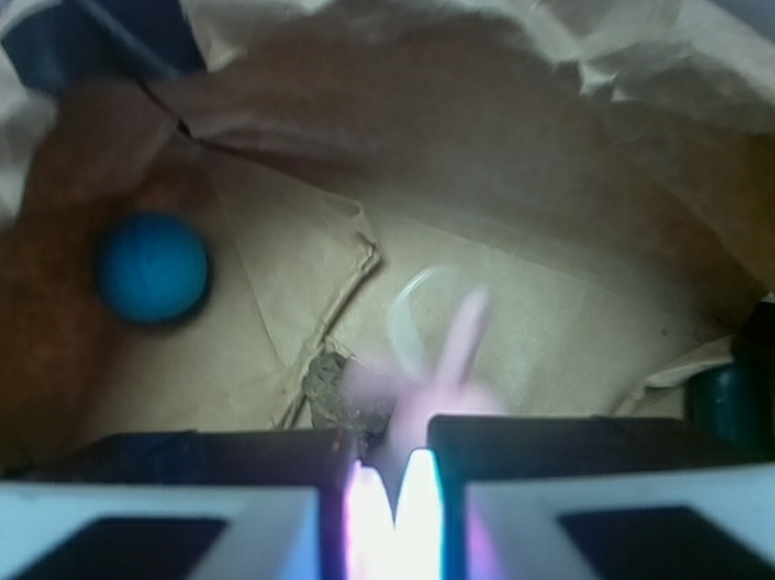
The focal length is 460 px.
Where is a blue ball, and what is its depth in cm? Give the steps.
Position in the image: (151, 266)
Opposite edges: (95, 268), (210, 268)
Apparent span = 210 - 95 = 115 px
Real span ~ 3.9 cm
Distance from the camera = focal length * real span / apparent span = 460 * 3.9 / 115 = 15.6 cm
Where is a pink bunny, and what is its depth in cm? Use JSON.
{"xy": [455, 351], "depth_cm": 17.3}
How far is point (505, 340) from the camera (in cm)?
17.3
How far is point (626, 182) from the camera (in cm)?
15.2
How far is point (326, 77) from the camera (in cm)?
15.2
